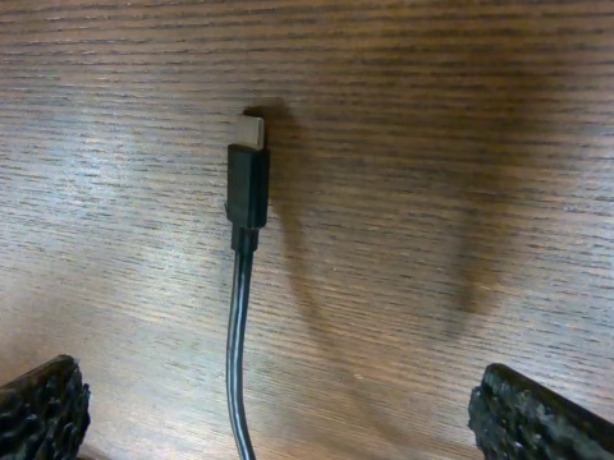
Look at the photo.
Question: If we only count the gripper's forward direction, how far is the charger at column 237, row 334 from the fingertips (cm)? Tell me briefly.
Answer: Around 1.8 centimetres forward.

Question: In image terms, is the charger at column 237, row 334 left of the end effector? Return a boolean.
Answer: true

